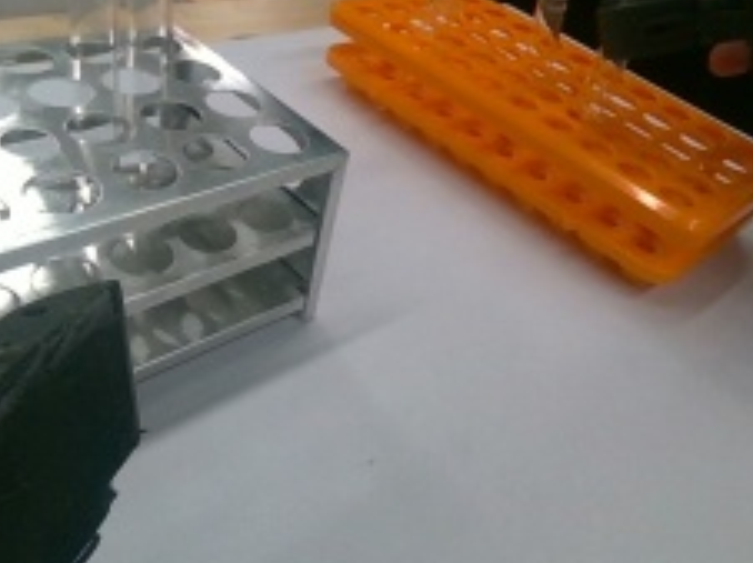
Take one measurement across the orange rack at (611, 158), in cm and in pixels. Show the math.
Real size ≈ 24.2 cm
Edges: (334, 9), (732, 232)
Size in pixels = √((732 - 334)² + (232 - 9)²) = 456 px
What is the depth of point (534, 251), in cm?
35.1
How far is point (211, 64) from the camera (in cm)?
25.8
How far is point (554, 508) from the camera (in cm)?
23.8
